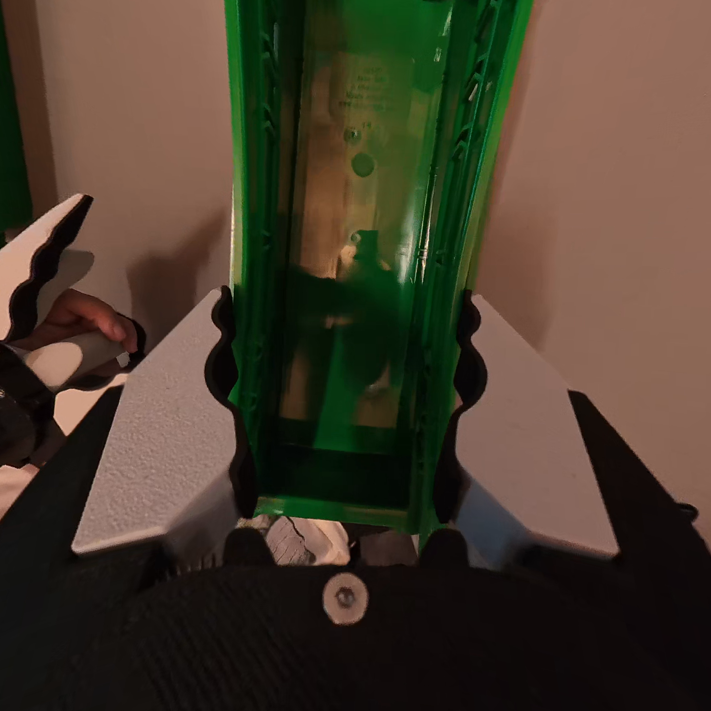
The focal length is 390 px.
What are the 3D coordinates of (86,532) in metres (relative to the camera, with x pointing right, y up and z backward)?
(-0.041, -0.027, -0.062)

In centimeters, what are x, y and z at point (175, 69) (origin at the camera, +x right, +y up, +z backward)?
(-12.5, 19.8, -25.1)

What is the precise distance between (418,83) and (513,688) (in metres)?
0.211

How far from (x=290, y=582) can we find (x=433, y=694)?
0.020 metres

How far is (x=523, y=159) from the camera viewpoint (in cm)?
25.6

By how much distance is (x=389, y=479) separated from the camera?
0.205 metres

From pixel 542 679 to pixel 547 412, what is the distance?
0.049 meters

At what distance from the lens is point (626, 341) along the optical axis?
319 mm

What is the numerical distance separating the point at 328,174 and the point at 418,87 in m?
0.058

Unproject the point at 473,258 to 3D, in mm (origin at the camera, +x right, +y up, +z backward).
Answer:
(42, 36, -138)

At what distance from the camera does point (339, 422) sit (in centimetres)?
21.9

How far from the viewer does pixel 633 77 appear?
224 millimetres

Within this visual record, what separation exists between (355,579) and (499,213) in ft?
0.917

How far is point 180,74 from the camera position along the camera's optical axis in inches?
9.94

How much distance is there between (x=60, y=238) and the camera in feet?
0.627

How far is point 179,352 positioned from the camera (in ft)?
0.317

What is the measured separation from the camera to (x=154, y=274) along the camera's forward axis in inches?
13.57
